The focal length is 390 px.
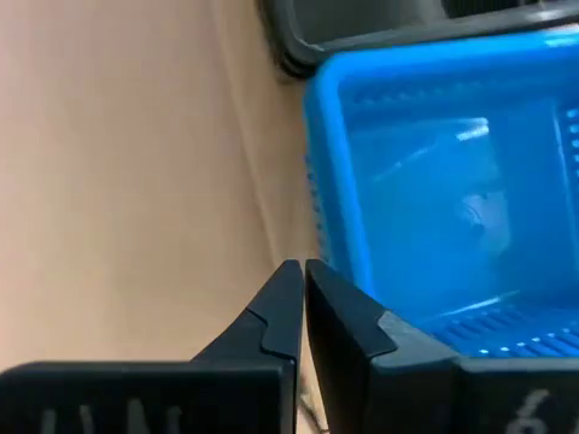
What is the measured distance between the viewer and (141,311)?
0.211m

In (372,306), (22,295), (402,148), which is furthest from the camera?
(402,148)

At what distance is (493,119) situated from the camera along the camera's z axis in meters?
0.258

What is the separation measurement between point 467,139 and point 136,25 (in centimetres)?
21.0

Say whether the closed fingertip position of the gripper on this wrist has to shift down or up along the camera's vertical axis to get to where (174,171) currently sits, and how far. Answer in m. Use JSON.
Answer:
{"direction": "up", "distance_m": 0.044}

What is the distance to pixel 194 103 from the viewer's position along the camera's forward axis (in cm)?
22.3

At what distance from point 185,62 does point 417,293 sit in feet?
0.642

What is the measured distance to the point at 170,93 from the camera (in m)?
0.220

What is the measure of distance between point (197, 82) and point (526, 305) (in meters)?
0.250

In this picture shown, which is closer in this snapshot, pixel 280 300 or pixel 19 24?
pixel 280 300

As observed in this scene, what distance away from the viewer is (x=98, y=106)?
21.0 centimetres

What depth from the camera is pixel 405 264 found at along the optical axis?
24.3cm

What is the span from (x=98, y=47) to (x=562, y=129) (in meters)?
0.300

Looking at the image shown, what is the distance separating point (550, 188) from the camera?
0.886ft

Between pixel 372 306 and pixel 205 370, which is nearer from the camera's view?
pixel 205 370

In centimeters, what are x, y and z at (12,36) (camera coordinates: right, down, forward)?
(-14.7, -9.6, 20.1)

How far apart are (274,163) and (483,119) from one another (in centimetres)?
13.9

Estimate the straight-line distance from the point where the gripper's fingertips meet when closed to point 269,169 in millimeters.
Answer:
133

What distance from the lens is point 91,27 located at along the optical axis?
0.693 feet

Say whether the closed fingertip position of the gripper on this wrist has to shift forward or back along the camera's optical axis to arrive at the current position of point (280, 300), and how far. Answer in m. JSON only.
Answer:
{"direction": "back", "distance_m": 0.031}

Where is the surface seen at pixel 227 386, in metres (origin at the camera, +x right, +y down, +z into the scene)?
(-0.005, 0.015, 0.034)

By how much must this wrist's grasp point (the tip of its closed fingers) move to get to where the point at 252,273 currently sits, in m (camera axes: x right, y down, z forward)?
(-0.028, 0.014, 0.118)

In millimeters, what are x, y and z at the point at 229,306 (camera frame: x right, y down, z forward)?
(-34, 51, 223)

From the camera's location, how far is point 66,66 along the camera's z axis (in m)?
0.207

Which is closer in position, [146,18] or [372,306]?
[372,306]

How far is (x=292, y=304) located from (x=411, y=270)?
18.3 centimetres

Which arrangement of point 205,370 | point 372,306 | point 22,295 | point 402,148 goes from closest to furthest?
point 205,370 → point 372,306 → point 22,295 → point 402,148
